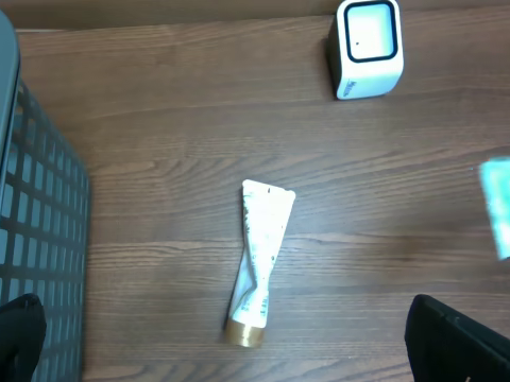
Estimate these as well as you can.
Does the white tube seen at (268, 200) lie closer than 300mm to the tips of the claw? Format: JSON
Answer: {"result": false}
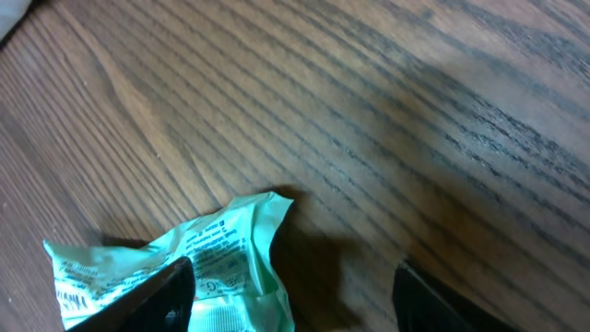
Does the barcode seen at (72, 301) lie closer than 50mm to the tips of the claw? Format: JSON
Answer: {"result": false}
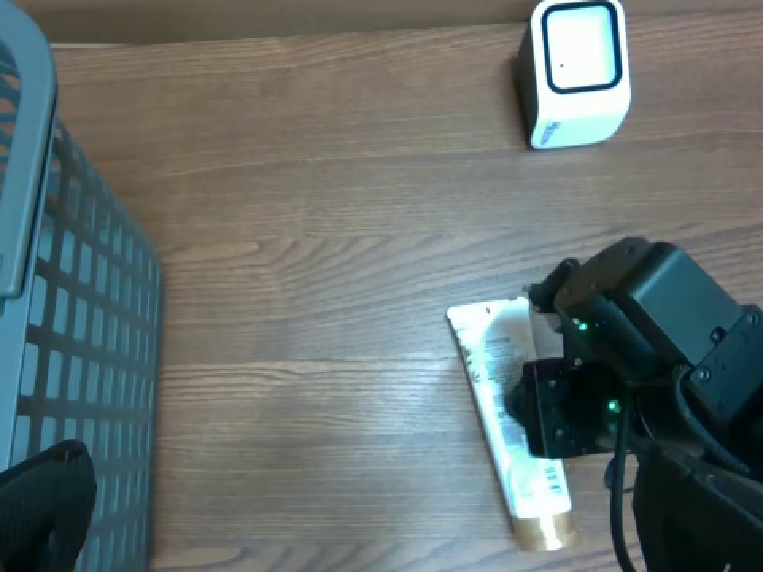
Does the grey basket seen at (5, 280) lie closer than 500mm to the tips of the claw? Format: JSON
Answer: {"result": true}
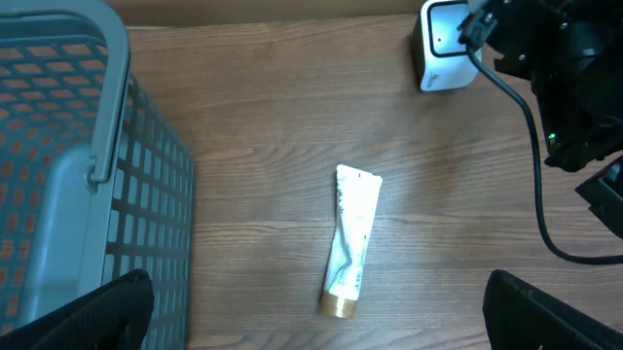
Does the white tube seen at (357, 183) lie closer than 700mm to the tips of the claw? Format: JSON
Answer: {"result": true}
